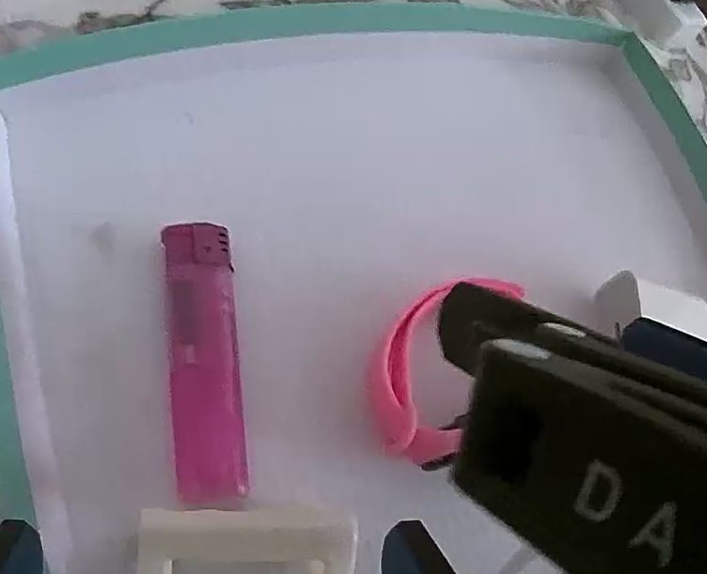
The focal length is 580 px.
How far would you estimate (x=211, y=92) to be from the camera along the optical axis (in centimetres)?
19.7

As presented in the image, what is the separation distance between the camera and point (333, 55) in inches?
8.43

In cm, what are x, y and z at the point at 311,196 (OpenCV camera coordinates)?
(-1.3, -3.0, 19.1)

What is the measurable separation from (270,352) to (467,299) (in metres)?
0.066

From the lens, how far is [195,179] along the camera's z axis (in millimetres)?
182

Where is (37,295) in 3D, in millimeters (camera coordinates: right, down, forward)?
(-94, 0, 155)

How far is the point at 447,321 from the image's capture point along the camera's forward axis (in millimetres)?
133

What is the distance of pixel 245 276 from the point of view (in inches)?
6.86

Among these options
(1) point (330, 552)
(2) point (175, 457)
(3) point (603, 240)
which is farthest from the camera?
(3) point (603, 240)

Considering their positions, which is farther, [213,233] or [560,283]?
[560,283]

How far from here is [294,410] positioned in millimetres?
163

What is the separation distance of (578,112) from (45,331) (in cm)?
24.0

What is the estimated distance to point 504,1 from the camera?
10.86 inches

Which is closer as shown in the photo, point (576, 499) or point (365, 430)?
point (576, 499)

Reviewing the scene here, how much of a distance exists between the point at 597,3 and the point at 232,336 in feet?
1.025

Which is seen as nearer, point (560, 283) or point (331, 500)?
point (331, 500)

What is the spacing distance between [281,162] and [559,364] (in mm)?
145

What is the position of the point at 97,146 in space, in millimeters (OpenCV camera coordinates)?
(-84, -51, 179)

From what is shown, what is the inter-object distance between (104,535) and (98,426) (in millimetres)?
31

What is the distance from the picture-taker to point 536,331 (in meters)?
0.099

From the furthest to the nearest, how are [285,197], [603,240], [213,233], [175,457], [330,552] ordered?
[603,240], [285,197], [213,233], [175,457], [330,552]

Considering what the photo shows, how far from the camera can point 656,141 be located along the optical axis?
25.6 centimetres

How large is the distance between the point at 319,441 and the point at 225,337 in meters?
0.040
